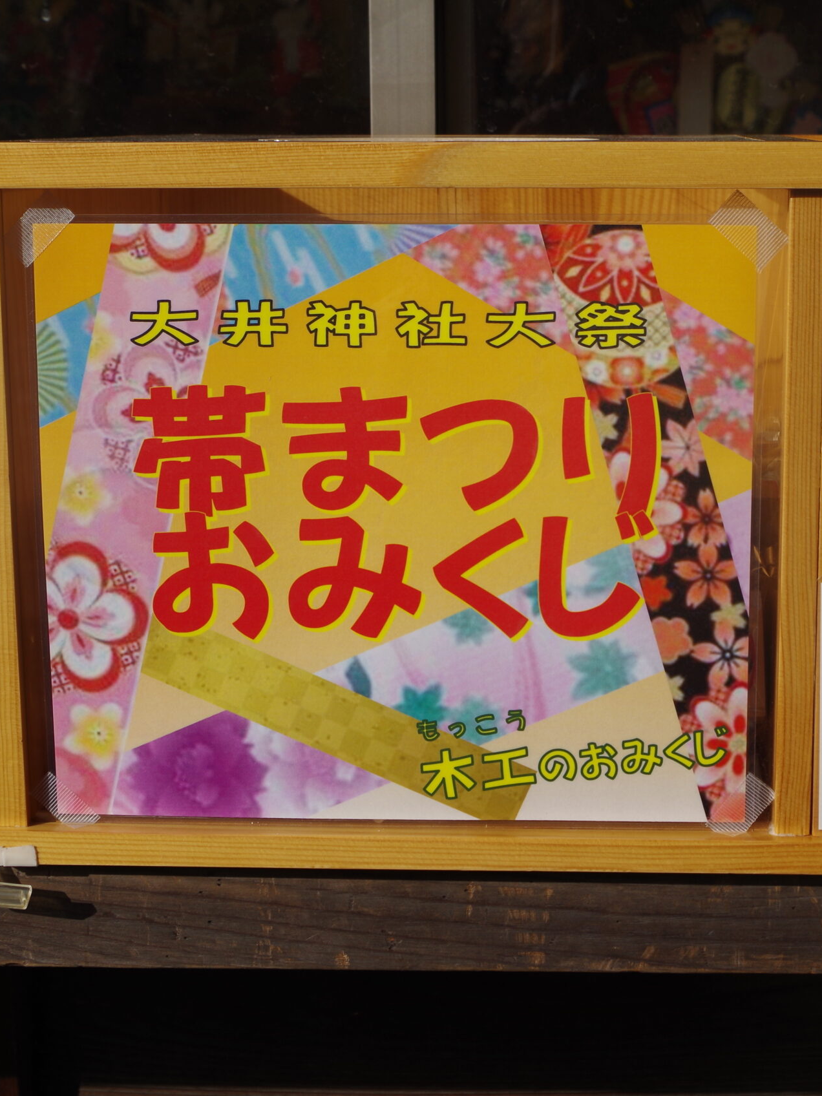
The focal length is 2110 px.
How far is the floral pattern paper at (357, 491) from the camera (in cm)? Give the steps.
Edges: (44, 527), (750, 527)
Real size ≈ 24.8 cm
Apparent size = 750 - 44 = 706 px
Depth = focal length × real size / apparent size = 2110 × 24.8 / 706 = 74.1 cm
